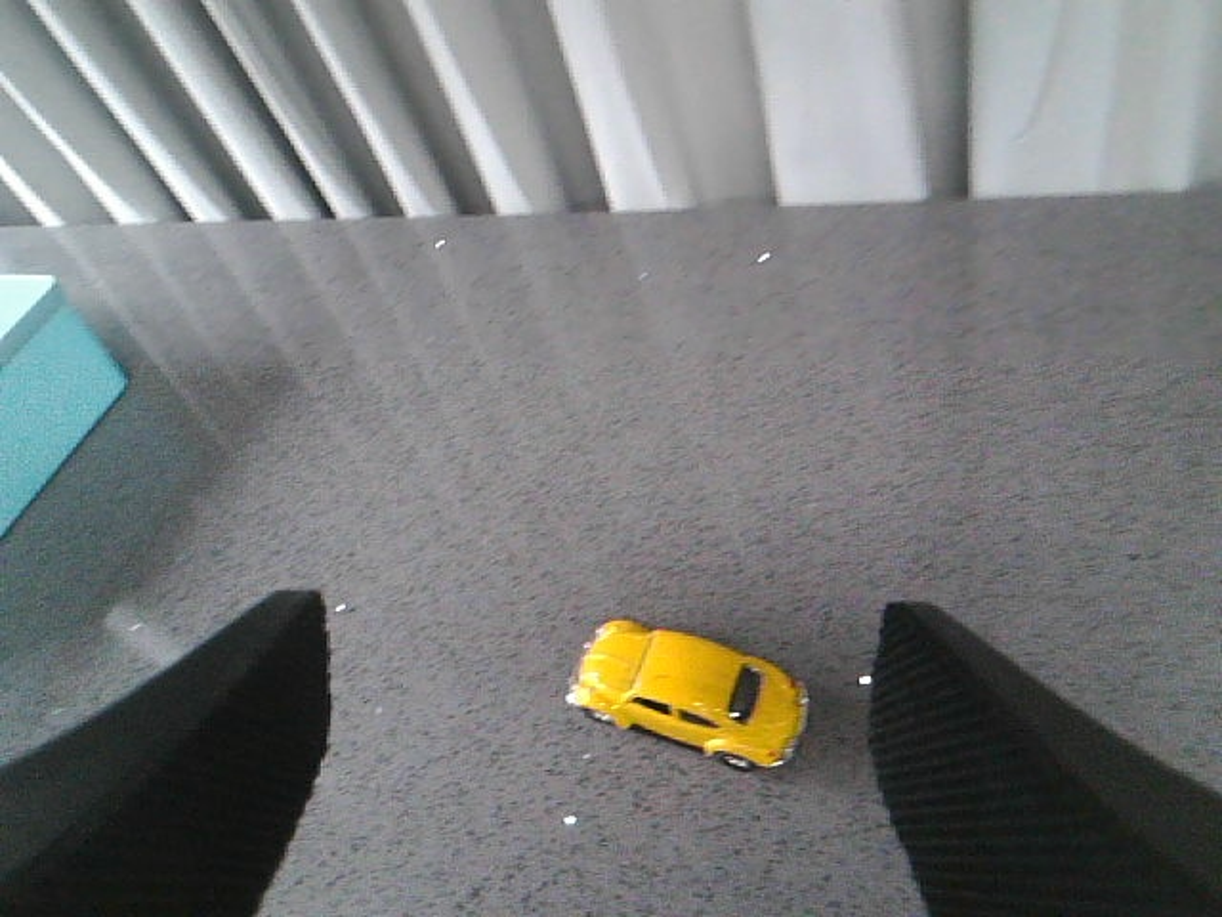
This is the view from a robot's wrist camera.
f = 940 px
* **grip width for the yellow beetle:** 48 mm.
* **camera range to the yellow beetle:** 418 mm.
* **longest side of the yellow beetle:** 108 mm.
